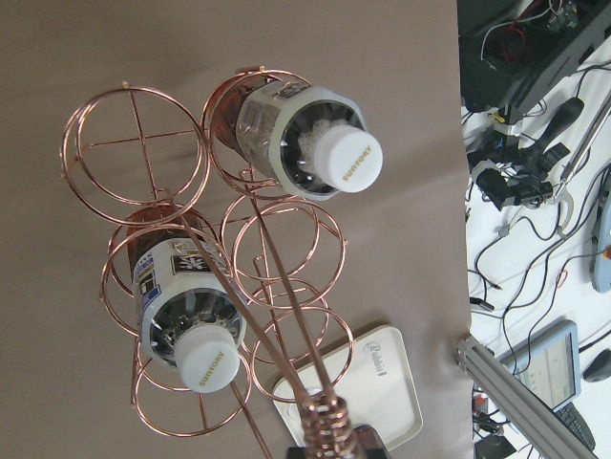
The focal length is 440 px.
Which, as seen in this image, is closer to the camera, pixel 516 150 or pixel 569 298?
pixel 516 150

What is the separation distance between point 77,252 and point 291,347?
31.1 centimetres

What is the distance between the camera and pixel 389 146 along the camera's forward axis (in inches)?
21.35

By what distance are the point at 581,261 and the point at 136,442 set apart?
3.121ft

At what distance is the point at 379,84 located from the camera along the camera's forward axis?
500mm

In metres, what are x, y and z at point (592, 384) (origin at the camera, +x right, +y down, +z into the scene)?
(0.787, 0.419, 1.213)

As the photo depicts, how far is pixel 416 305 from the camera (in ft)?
2.263

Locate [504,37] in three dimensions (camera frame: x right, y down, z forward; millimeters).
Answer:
(260, -255, 581)

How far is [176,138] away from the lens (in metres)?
0.446

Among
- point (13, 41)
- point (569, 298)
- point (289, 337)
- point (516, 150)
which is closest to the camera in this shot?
point (13, 41)

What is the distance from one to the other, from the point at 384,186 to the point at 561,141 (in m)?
0.441

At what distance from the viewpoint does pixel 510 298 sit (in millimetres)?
949

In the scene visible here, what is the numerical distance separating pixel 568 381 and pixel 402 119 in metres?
0.986

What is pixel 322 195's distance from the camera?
0.273m

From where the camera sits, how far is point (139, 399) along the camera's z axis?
577mm

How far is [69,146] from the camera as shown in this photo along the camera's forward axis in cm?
41.3

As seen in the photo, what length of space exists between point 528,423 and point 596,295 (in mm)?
577

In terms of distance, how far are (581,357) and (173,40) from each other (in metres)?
1.238

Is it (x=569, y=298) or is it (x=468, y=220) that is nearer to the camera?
(x=468, y=220)

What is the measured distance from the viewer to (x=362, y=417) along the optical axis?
76.8 centimetres

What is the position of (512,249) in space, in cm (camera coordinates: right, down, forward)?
(41.0, 3.4, 88.3)

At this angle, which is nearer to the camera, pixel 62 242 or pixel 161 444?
pixel 62 242

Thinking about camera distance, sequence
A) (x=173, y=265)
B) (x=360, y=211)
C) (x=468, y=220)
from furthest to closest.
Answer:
(x=468, y=220) → (x=360, y=211) → (x=173, y=265)
